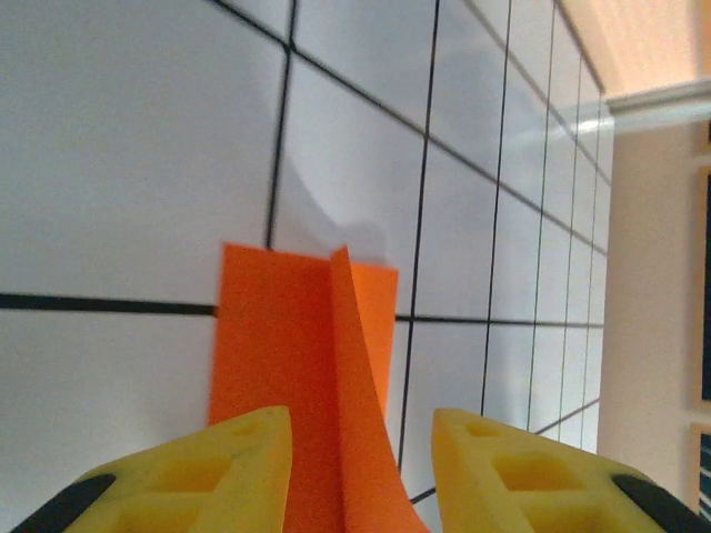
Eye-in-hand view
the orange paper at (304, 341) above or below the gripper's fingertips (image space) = above
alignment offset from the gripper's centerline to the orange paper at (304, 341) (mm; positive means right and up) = [-21, -31]
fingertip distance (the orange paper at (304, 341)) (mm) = 84
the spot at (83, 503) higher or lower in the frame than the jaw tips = lower
